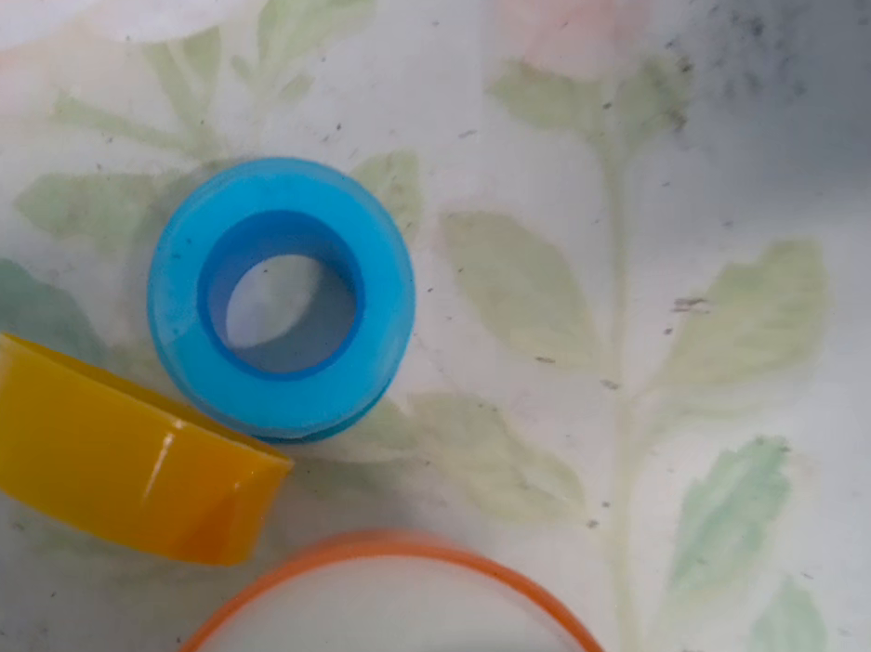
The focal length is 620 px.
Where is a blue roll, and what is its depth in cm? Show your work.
Location: (279, 207)
Opposite edges: (157, 245), (405, 350)
Size in pixels = √((405 − 157)² + (350 − 245)²) = 269 px
Real size ≈ 5.4 cm
Depth = focal length × real size / size in pixels = 620 × 5.4 / 269 = 12.4 cm
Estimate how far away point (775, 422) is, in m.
0.151
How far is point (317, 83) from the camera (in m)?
0.154
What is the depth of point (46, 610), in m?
0.137
